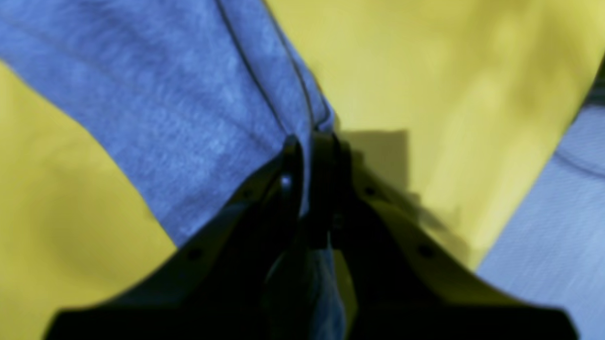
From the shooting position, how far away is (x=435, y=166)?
142 mm

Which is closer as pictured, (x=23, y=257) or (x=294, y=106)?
(x=294, y=106)

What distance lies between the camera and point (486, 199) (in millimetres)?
143

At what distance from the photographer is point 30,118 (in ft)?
0.488

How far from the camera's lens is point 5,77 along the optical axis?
0.144 m

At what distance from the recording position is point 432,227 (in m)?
0.149

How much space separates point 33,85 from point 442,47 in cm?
20.6

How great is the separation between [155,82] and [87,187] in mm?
78

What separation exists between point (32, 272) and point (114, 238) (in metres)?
0.064

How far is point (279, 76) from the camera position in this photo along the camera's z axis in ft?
0.403

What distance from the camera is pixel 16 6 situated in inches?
5.27

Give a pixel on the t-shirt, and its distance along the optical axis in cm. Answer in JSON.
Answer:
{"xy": [172, 84], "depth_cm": 12.9}

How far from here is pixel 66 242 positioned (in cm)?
16.8

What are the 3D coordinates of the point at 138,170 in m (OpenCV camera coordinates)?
(-0.087, 0.000, 0.149)

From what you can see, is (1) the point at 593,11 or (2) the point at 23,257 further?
(2) the point at 23,257

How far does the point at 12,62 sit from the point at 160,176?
0.090m

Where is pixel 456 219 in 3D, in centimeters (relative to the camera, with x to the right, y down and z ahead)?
(8.3, 2.7, 14.7)
